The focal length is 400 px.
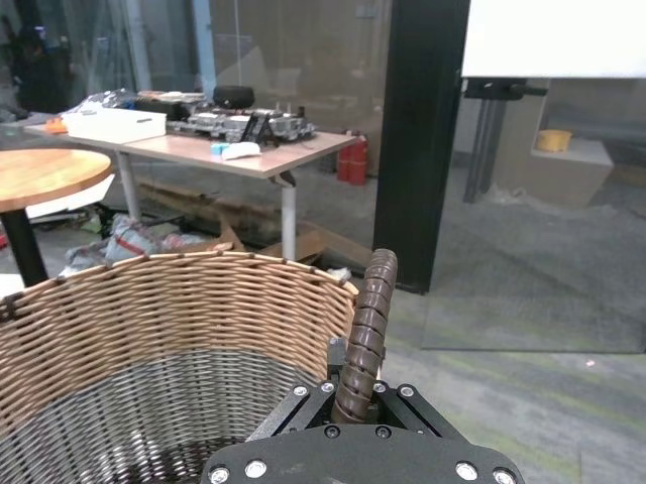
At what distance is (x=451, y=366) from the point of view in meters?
1.498

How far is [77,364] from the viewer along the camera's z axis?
0.352 meters

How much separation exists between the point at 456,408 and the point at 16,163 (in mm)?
1605

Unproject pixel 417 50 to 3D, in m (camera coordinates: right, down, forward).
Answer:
(0.359, -0.736, 1.505)

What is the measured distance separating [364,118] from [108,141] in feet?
3.502

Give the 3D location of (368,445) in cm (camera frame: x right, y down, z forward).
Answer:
(1.3, 5.7, 11.2)

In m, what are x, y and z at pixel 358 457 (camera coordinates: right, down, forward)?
(0.010, 0.058, 0.108)

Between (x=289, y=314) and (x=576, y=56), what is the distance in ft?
3.790

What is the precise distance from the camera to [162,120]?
162.2 cm

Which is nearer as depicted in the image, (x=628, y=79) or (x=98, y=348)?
(x=98, y=348)

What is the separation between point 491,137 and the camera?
3.993 feet

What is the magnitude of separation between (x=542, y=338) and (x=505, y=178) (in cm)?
70.1

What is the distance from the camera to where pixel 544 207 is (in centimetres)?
131.1

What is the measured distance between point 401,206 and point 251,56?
1.081 meters

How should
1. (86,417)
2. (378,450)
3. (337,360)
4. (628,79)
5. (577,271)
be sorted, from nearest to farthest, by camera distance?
1. (378,450)
2. (337,360)
3. (86,417)
4. (628,79)
5. (577,271)

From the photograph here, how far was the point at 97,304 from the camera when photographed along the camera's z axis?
370mm

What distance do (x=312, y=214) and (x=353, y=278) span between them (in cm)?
41.0

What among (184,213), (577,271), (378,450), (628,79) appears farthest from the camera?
(184,213)

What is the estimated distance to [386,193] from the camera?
1.799 m

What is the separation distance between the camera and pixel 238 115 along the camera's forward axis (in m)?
1.541

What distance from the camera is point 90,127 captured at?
161.9 cm

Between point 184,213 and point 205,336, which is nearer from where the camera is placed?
point 205,336

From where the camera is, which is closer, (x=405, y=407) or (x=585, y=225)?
(x=405, y=407)
